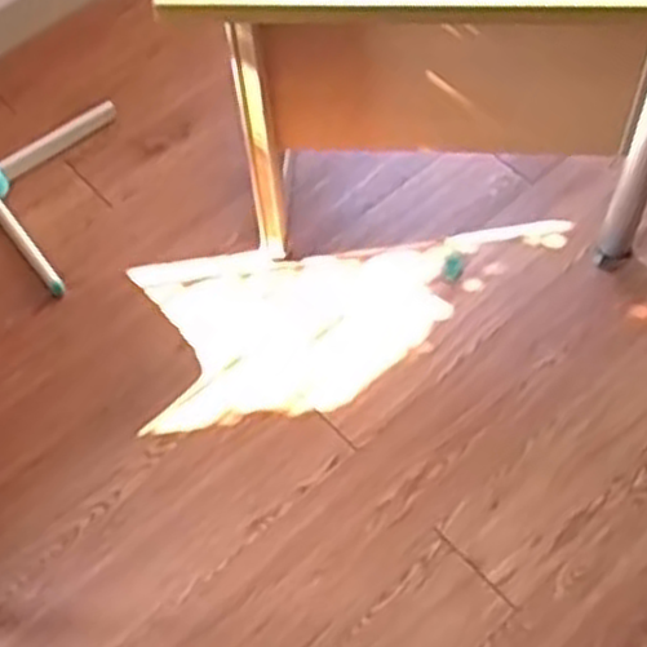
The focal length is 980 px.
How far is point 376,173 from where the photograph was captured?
180.1cm

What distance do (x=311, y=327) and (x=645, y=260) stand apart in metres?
0.59

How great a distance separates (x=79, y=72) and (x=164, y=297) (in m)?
0.64

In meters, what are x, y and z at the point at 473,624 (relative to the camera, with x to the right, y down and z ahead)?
(0.215, 0.431, 1.419)

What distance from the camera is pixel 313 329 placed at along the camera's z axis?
5.464 ft

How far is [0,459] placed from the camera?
5.206 ft

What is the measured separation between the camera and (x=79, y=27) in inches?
79.45

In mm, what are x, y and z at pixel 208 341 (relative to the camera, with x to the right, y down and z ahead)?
(-194, 30, 1652)

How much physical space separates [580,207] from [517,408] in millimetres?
398

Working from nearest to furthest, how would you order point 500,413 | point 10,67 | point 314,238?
point 500,413
point 314,238
point 10,67

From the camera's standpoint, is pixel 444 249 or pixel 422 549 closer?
pixel 422 549

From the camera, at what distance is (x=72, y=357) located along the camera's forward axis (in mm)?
1673

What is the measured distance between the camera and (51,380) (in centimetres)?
165.3

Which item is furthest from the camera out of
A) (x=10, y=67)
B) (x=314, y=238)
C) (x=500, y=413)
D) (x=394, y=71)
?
(x=10, y=67)

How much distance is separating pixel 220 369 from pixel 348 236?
34.0 cm

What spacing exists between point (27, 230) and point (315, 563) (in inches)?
31.73

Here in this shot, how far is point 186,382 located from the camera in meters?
1.63

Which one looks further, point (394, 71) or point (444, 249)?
point (444, 249)

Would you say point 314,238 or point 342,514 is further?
point 314,238

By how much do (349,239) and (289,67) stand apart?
17.73 inches

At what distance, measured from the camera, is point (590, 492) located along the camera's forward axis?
1.51m

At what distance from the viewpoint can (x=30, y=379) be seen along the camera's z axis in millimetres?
1650

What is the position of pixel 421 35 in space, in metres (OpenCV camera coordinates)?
(0.136, -0.401, 1.358)
